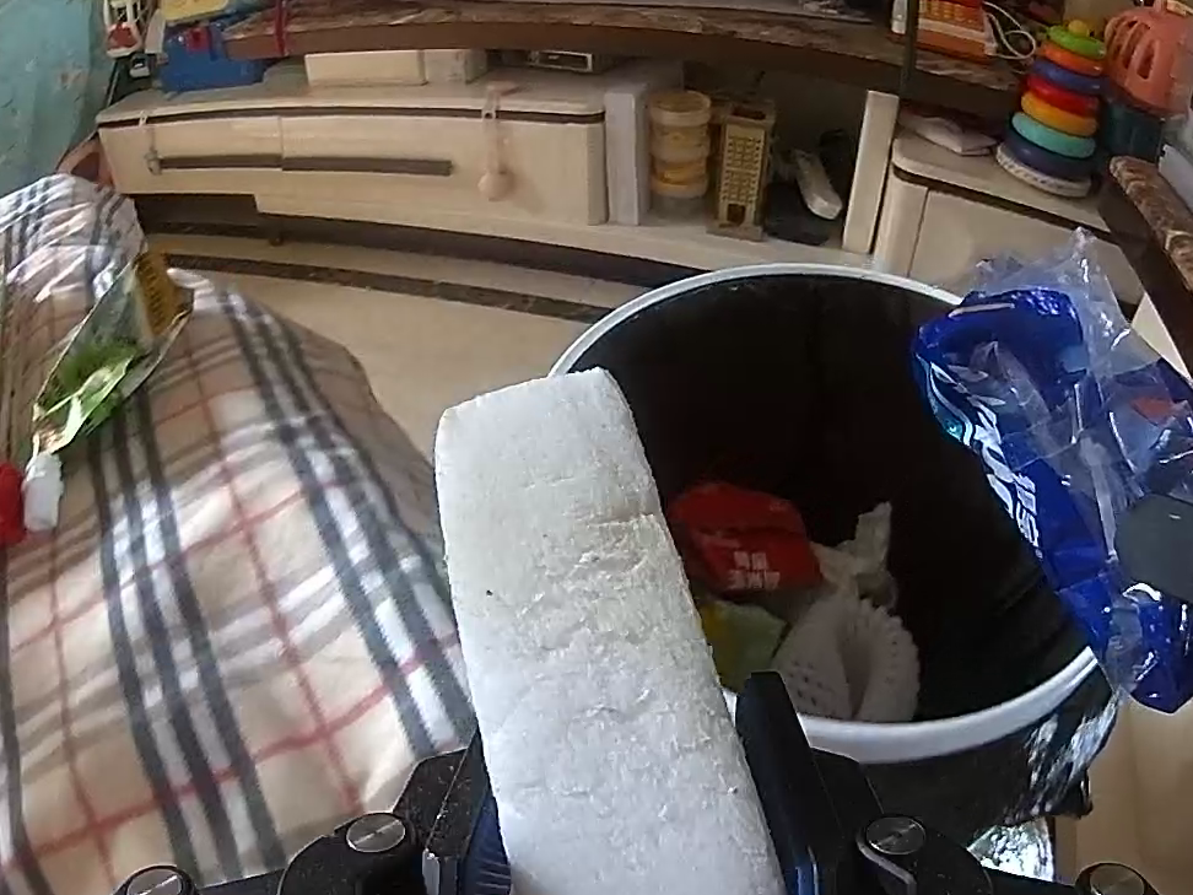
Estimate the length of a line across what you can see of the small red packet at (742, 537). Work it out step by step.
Physical span ≈ 4.9 cm
Edges: (723, 484), (763, 593)
Span in the image = √((763 − 723)² + (593 − 484)²) = 116 px
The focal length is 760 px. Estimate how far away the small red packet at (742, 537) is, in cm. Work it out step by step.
Distance from the camera = focal length × physical span / span in the image = 760 × 4.9 / 116 = 32.1 cm
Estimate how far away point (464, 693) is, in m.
0.183
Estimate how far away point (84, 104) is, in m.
1.132
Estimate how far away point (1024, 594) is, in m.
0.246
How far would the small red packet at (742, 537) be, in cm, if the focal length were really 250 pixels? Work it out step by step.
Distance from the camera = focal length × physical span / span in the image = 250 × 4.9 / 116 = 10.6 cm
